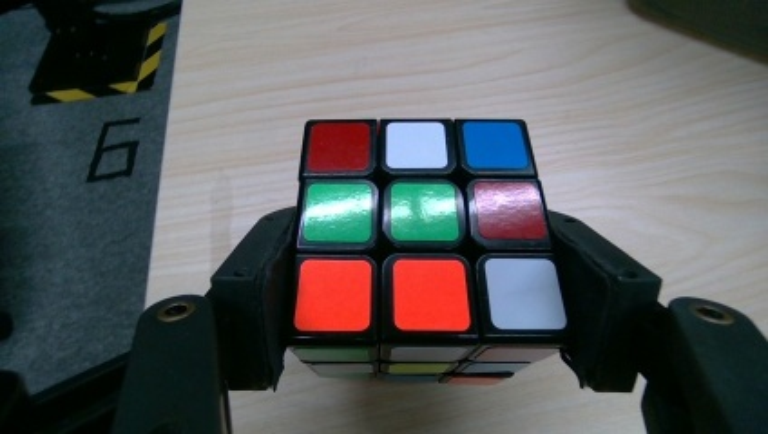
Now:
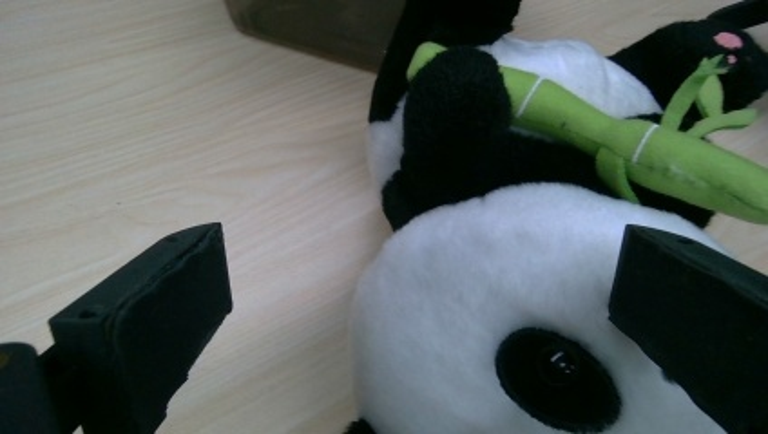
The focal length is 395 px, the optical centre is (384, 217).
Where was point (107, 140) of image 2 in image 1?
hidden
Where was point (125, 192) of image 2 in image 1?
[552, 197]
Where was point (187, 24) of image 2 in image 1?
out of view
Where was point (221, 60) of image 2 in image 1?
[623, 48]
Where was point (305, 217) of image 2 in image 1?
out of view
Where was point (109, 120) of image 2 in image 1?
[508, 100]
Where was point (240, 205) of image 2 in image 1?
[712, 250]
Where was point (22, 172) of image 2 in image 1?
hidden
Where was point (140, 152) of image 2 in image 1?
[556, 148]
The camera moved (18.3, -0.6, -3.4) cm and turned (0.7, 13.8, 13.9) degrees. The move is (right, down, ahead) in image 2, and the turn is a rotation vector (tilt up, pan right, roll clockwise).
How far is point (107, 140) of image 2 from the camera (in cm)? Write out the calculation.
In image 1: hidden, so can't triangulate
Estimated depth ≈ 25.3 cm
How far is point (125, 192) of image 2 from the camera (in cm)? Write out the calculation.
In image 1: (552, 197)
Lens distortion: small
Corrected for the turn = (552, 197) rotated by (-0.7, -13.8, -13.9) degrees = (441, 177)
Parallax in x = 441 - 125 = 316 px
Pixels from centre = 441 - 384 = 57 px
Depth = (focal length * move right - pixels from centre * move ahead) / parallax = (395 * 18.3 - 57 * (-3.4)) / 316 = (7228.5 - (-193.8)) / 316 = 7422.3 / 316 = 23.5 cm
